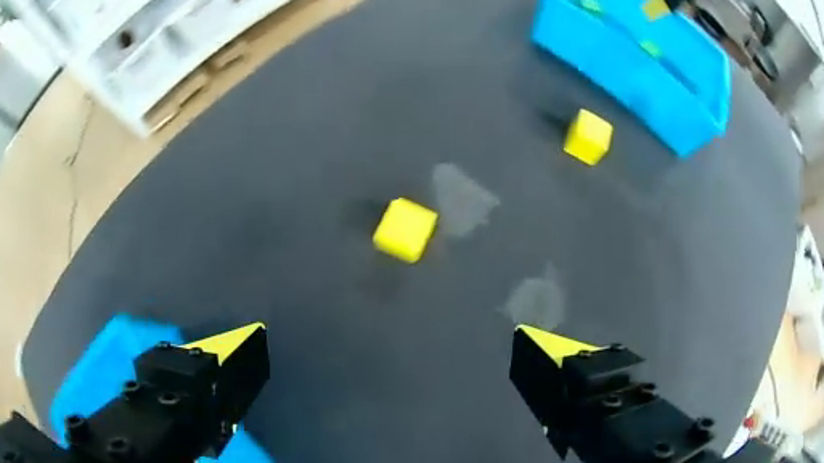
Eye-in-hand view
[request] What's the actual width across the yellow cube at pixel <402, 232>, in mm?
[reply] 33
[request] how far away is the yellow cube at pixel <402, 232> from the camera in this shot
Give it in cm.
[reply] 22.3
